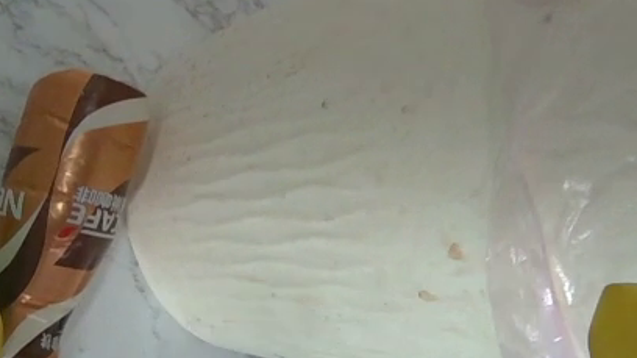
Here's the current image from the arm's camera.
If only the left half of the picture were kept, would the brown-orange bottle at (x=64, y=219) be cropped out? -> No
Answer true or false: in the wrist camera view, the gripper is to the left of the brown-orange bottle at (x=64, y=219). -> False
